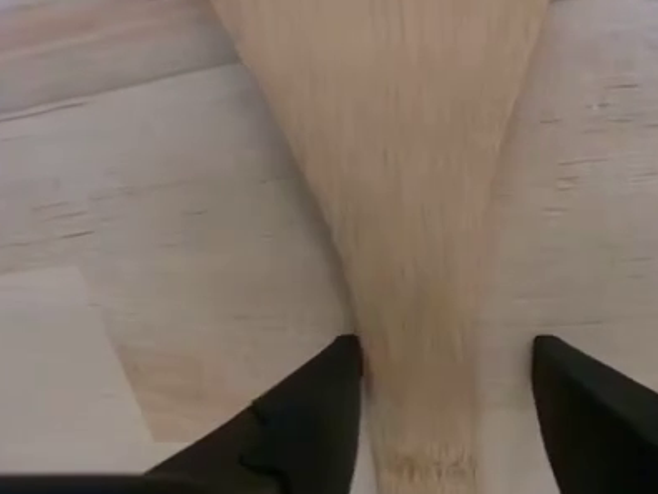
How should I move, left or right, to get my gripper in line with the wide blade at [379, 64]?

left

